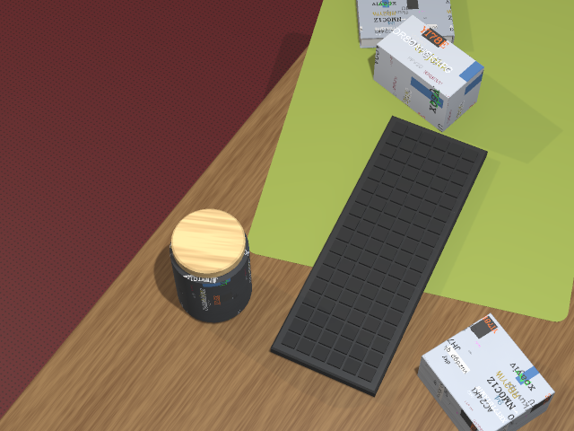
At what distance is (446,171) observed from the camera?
1.464 meters

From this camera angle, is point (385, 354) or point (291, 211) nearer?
point (385, 354)

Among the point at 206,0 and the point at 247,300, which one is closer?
the point at 247,300

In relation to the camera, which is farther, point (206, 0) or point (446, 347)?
point (206, 0)

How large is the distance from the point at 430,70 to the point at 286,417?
0.467 metres

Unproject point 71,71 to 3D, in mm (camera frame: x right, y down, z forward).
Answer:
(-484, -323, 2658)

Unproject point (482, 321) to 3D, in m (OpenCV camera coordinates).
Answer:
(0.218, 0.117, 1.317)

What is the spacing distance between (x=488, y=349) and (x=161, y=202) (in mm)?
1289

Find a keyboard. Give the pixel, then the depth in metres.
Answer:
(379, 256), 1.407 metres

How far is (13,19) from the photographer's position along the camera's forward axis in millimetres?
2736

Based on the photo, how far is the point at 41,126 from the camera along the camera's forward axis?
258.3 cm

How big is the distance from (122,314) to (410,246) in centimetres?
34.9

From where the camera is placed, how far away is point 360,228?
1423mm

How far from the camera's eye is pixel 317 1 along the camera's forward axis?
2.756 metres

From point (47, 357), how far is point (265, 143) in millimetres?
981

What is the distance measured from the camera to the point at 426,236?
1.417 m

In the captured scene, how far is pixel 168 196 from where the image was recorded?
8.166ft

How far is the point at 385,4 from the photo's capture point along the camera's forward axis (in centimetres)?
159.6
